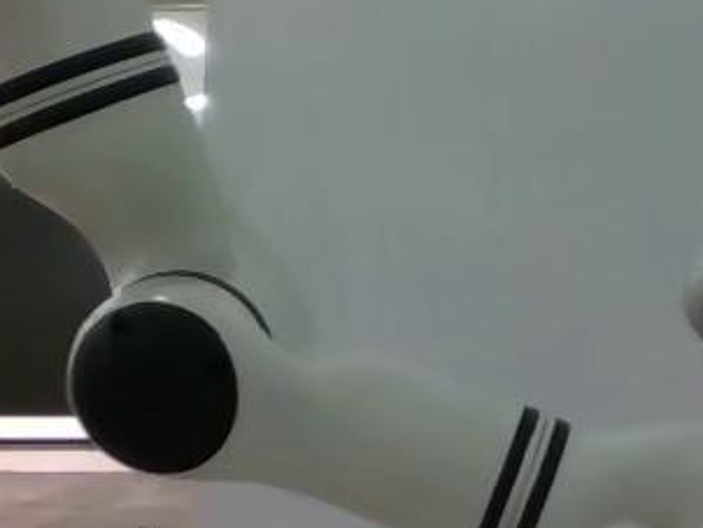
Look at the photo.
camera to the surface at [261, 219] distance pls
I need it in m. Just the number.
0.838
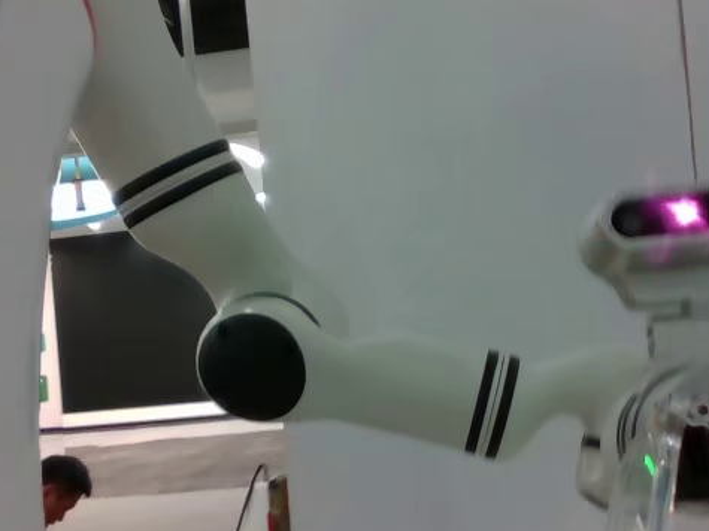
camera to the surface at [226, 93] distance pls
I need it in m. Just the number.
4.500
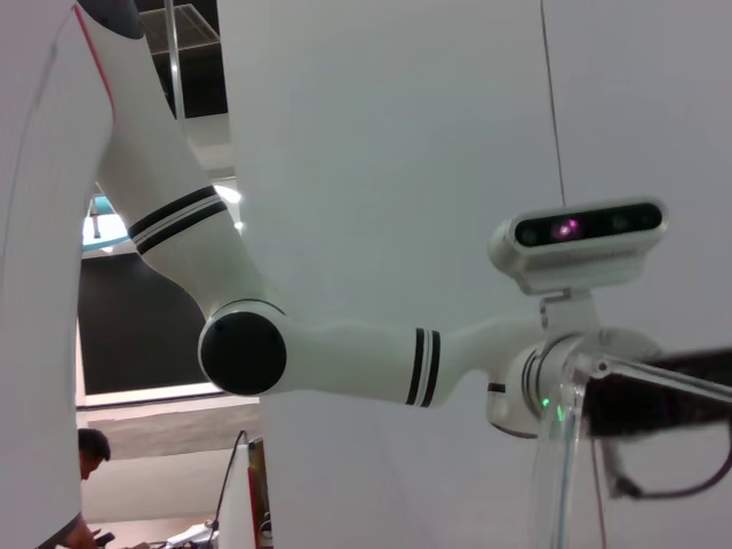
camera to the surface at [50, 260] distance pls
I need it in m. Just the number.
0.348
